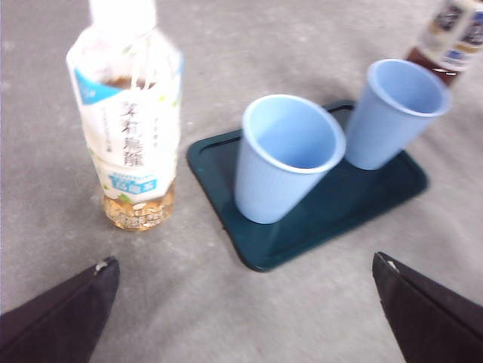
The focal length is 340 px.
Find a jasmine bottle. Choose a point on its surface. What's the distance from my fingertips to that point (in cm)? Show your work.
Where the fingertips would meet: at (249, 264), depth ~ 12.3 cm
Jasmine bottle: at (133, 122), depth ~ 20.2 cm
Forward = object depth - fingertip depth = 20.2 - 12.3 = 7.9 cm
Right of the fingertips ~ -6.8 cm
Down from the fingertips ~ -6.5 cm
Straight-line distance = sqrt(forward**2 + right**2 + down**2) = sqrt(7.9**2 + (-6.8)**2 + (-6.5)**2) = 12.3 cm
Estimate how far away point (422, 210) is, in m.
0.410
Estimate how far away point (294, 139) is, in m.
0.328
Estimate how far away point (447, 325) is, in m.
0.082
